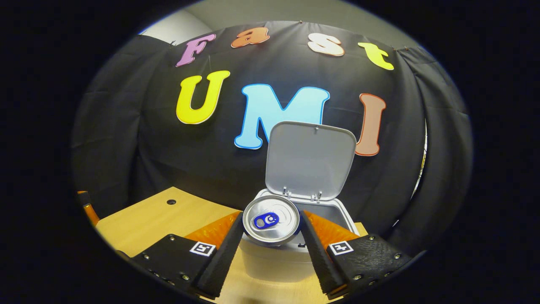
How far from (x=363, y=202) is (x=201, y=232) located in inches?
27.38

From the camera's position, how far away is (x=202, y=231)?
87mm

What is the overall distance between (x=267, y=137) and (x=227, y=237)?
42.8 centimetres

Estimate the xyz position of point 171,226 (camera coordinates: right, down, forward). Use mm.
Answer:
(-406, 327, 355)

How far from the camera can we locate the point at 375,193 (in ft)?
1.60

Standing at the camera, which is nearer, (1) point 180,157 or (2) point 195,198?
(1) point 180,157

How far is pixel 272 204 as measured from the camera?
0.443ft

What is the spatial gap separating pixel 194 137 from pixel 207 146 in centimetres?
9.0

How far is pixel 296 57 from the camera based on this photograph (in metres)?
0.42

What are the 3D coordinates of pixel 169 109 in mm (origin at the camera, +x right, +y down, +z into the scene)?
(-558, -289, 530)

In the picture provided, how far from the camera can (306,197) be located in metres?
0.31

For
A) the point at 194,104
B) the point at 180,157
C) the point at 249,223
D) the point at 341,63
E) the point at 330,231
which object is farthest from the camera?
the point at 180,157

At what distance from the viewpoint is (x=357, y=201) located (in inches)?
20.37

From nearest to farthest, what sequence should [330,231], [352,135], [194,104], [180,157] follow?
[330,231] < [352,135] < [194,104] < [180,157]

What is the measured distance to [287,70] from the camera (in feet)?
1.44

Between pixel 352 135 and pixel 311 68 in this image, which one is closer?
pixel 352 135

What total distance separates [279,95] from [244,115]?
16.0cm

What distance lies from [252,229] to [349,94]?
572 millimetres

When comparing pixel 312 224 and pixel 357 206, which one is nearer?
pixel 312 224

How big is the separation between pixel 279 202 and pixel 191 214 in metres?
0.58

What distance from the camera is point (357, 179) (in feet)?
1.63

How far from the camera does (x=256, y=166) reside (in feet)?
1.73

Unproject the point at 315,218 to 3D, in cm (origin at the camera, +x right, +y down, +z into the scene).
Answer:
(4.6, 7.3, 11.9)
